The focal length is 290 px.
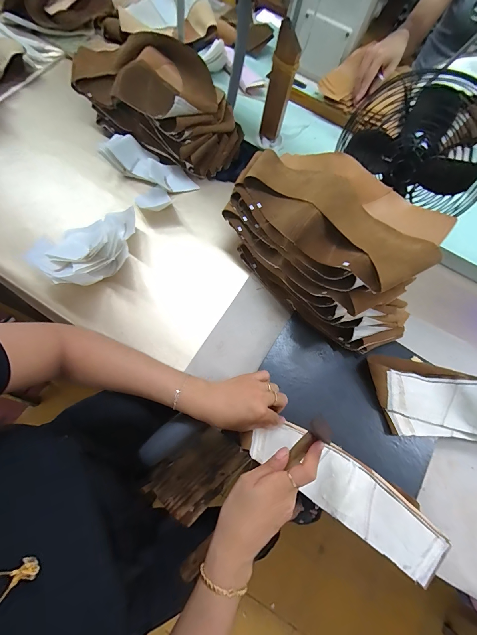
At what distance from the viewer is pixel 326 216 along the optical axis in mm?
410

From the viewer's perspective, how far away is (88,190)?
0.599 m

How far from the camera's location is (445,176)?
1.284 ft

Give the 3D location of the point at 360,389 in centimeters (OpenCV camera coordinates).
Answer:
(20.8, 12.3, 48.9)

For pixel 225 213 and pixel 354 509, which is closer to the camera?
pixel 354 509

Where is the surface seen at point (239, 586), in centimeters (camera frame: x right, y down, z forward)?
(0.1, 27.1, 28.8)

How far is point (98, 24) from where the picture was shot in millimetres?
727

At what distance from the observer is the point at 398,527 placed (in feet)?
1.335

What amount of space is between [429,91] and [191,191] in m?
0.428

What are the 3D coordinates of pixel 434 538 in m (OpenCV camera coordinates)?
(0.279, 0.315, 0.407)

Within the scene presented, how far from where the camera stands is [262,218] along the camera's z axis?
49.7 centimetres

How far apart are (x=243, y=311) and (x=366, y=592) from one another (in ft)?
3.696

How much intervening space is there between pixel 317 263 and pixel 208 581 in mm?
401

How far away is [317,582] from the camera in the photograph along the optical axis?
986 millimetres

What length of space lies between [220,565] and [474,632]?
125.3 cm

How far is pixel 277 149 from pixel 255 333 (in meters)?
0.427

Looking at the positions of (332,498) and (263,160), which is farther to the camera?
(263,160)

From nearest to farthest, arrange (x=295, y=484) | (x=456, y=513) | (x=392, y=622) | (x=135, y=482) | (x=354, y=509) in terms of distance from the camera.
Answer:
(x=295, y=484) < (x=354, y=509) < (x=456, y=513) < (x=135, y=482) < (x=392, y=622)

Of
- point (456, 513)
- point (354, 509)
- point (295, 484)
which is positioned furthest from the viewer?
point (456, 513)

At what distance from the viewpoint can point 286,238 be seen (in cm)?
44.8

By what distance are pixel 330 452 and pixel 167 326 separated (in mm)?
341

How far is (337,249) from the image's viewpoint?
0.418m

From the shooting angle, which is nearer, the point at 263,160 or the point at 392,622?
the point at 263,160
